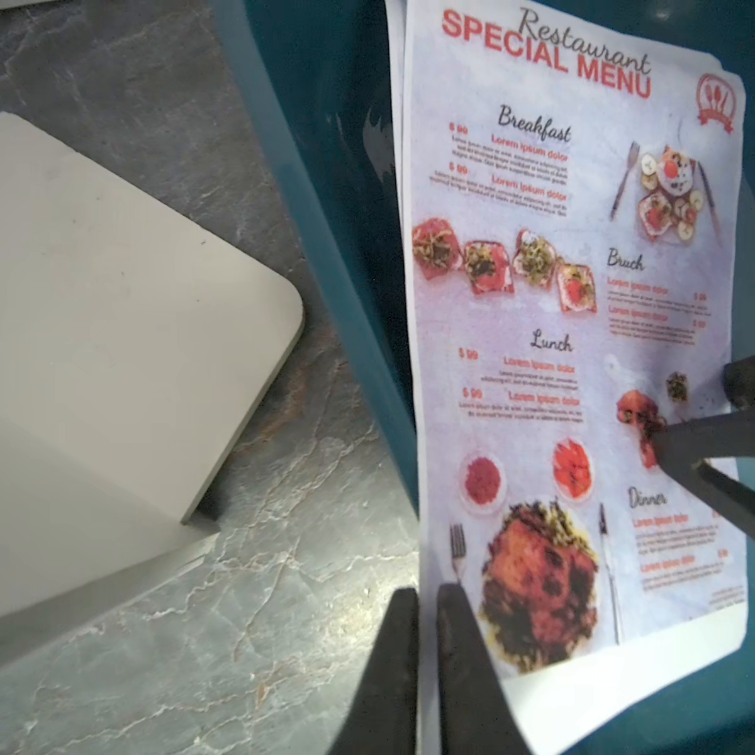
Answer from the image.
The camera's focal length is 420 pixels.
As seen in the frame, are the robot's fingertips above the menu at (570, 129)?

Nope.

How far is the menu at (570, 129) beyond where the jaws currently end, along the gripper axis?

Approx. 10 centimeters.

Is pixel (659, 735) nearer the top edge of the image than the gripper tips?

Nope.

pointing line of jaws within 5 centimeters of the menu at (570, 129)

Nope.

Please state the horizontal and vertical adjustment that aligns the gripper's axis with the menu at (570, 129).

5 centimeters right, 9 centimeters up.

